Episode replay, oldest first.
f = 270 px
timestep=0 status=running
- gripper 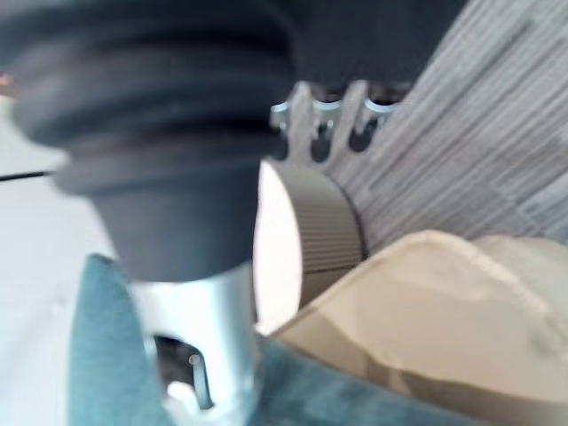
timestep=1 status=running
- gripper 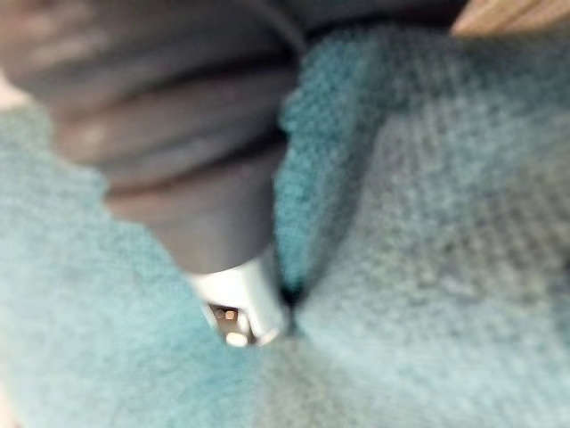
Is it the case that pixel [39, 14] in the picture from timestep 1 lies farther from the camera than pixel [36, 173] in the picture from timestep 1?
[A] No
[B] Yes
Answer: A
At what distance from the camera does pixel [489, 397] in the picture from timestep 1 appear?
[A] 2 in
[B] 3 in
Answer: A
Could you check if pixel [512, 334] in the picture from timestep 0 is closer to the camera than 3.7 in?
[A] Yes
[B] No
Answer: B
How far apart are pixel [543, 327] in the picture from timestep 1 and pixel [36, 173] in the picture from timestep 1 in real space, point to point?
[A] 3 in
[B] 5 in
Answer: B
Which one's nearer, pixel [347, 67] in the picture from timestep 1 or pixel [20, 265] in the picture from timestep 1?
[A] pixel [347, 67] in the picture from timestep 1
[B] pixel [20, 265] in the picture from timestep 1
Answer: A
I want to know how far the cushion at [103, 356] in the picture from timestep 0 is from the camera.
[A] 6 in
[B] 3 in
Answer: A
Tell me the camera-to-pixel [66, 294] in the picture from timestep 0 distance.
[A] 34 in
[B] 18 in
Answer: A
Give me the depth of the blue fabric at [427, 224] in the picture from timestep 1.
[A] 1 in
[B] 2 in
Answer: B
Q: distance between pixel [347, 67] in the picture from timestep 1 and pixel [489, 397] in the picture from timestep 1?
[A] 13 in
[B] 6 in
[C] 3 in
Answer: C
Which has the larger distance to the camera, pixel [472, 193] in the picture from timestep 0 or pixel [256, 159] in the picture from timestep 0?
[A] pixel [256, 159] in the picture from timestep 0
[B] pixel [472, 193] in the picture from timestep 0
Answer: B
